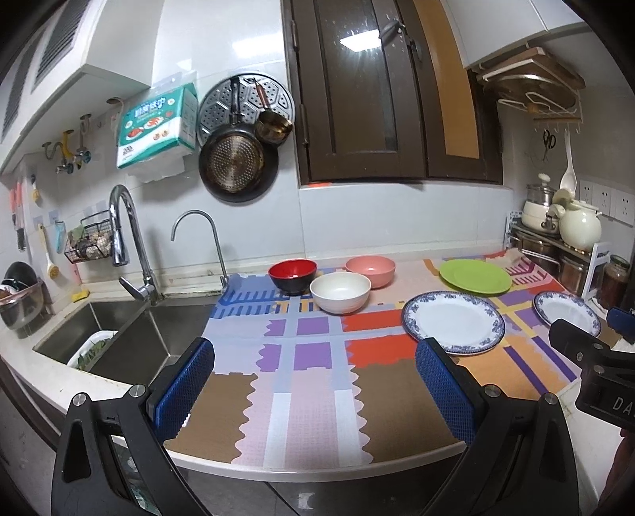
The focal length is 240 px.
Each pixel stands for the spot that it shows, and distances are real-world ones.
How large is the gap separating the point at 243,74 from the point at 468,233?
33.38 inches

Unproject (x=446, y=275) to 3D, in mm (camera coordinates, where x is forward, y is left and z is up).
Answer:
(581, -349, -15)

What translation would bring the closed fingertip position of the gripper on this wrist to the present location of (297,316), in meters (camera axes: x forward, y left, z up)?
(0.381, 0.037, -0.065)

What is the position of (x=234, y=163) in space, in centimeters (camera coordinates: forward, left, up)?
(56.4, 20.7, 27.5)

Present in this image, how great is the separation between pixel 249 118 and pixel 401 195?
1.558ft

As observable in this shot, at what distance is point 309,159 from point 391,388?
2.062 feet

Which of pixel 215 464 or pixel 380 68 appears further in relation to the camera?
pixel 380 68

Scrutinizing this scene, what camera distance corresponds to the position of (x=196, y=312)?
62.8 cm

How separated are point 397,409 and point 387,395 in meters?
0.029

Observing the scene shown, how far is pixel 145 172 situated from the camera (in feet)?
1.689

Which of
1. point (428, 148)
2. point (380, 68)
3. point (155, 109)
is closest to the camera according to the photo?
point (155, 109)

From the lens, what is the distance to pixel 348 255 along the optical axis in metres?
0.712

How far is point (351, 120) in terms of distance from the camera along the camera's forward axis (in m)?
0.615

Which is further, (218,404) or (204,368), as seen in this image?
(218,404)

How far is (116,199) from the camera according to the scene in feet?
1.321

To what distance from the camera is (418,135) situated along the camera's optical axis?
546 mm

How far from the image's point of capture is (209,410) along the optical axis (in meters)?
0.285

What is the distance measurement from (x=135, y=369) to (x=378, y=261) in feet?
2.486

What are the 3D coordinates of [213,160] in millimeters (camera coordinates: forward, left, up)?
(559, 268, 290)

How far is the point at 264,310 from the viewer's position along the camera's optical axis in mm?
544

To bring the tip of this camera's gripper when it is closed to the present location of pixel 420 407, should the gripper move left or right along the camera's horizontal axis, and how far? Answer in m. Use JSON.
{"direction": "right", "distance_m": 0.139}

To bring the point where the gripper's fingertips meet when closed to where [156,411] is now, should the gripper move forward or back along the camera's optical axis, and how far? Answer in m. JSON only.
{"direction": "back", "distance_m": 0.074}

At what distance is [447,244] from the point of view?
0.701m

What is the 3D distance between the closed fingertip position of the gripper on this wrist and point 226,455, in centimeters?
23.5

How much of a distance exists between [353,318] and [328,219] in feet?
1.022

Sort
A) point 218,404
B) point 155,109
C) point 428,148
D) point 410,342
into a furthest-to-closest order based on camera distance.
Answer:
point 428,148 > point 155,109 > point 410,342 > point 218,404
